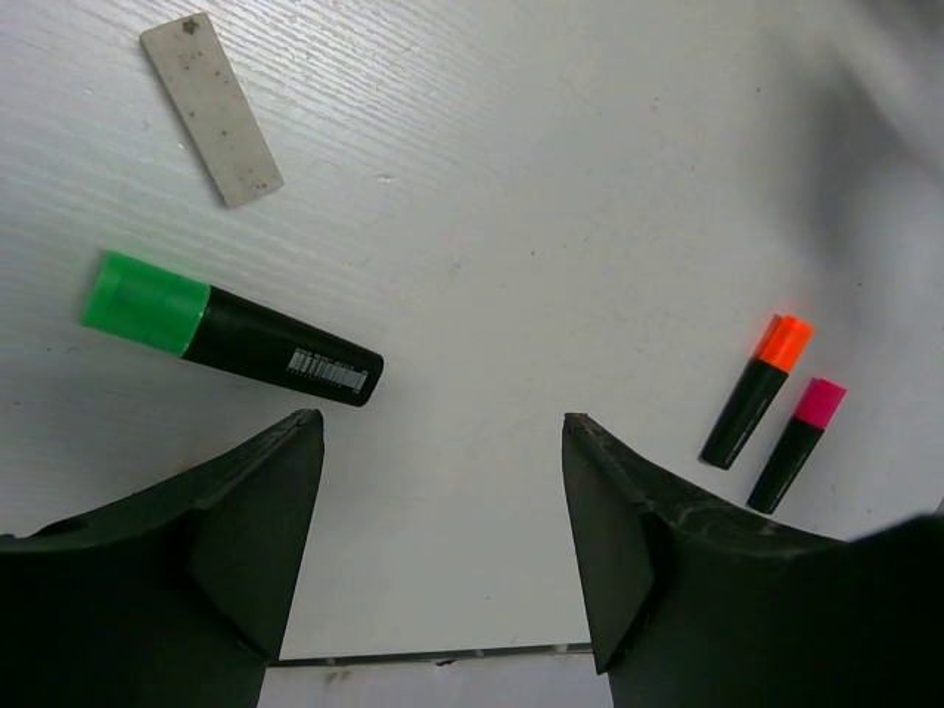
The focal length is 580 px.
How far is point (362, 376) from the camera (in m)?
0.232
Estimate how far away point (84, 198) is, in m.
0.180
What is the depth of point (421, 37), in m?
0.210
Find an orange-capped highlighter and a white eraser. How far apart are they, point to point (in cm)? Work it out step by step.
Orange-capped highlighter: pixel (778, 353), depth ≈ 35.5 cm
White eraser: pixel (185, 50), depth ≈ 17.0 cm
Difference across the image ≈ 29.1 cm
Depth difference = 35.5 - 17.0 = 18.5 cm
Total distance = √(difference across the image² + depth difference²) = √(29.1² + 18.5²) = 34.5 cm
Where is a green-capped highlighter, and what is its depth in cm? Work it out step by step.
Location: (142, 303)
Opposite edges: (93, 286), (376, 381)
Size in pixels = √((376 - 93)² + (381 - 286)²) = 299 px
True size ≈ 10.3 cm
Distance from the camera = focal length × true size / size in pixels = 580 × 10.3 / 299 = 20.0 cm
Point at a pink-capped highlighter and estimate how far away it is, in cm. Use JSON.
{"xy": [820, 401], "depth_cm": 40.1}
